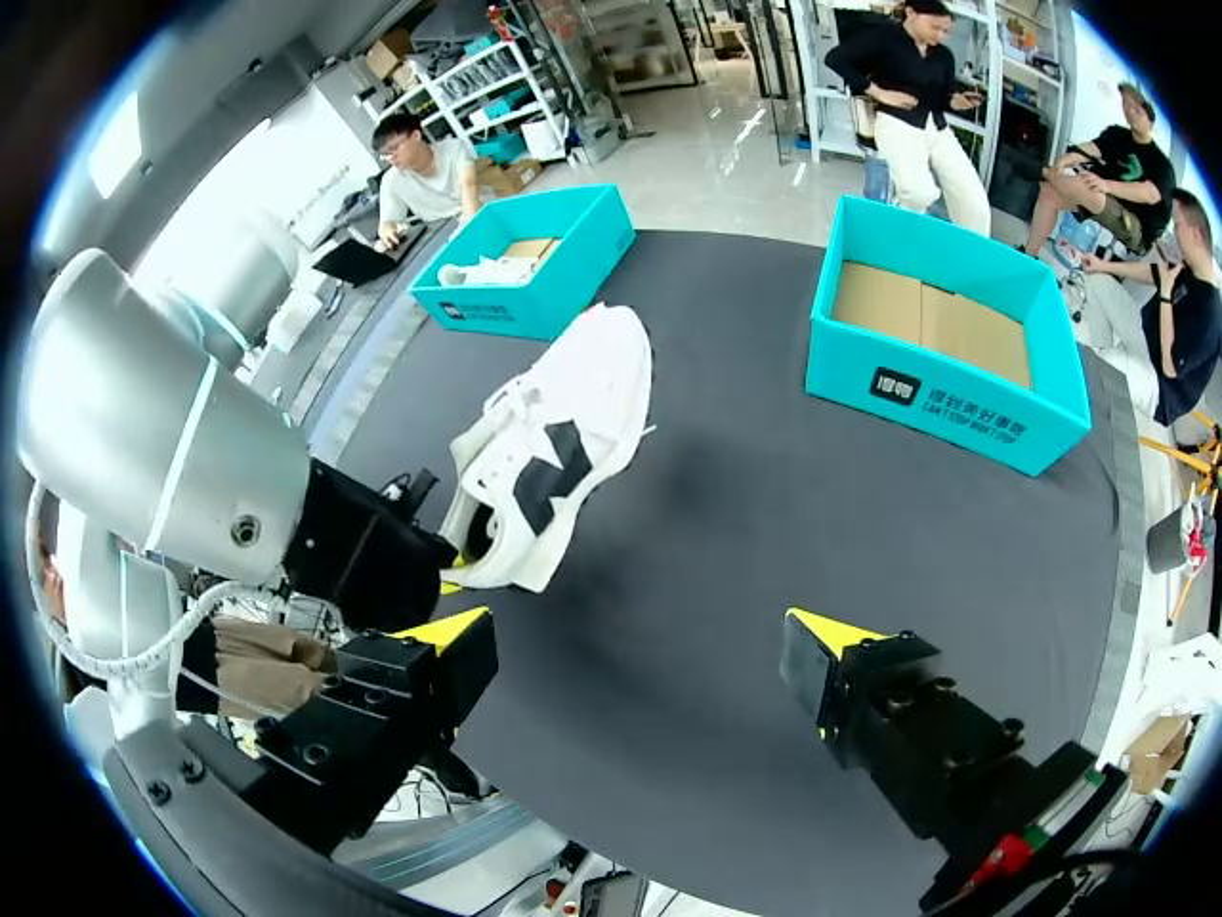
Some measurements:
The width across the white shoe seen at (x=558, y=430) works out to 114 mm.
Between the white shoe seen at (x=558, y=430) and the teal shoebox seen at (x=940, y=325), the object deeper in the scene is the teal shoebox.
